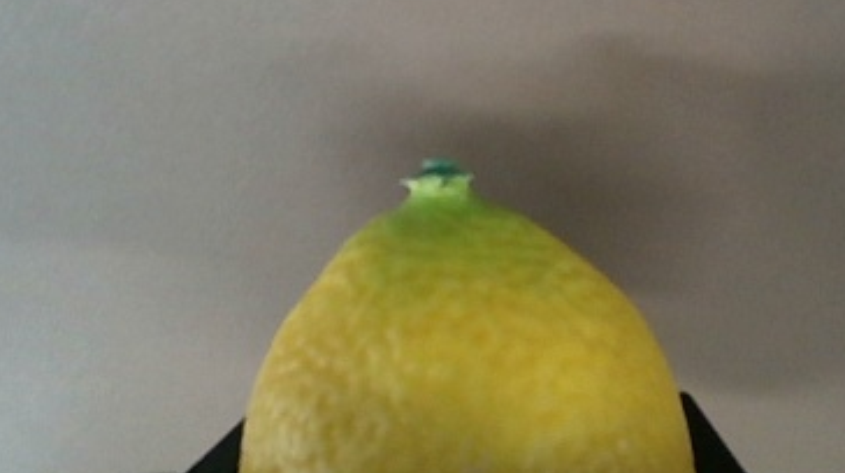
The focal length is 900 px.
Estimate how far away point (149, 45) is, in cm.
17.1
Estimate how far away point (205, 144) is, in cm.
18.3
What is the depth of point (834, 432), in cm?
20.5
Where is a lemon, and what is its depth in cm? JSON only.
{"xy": [470, 462], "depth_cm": 9.9}
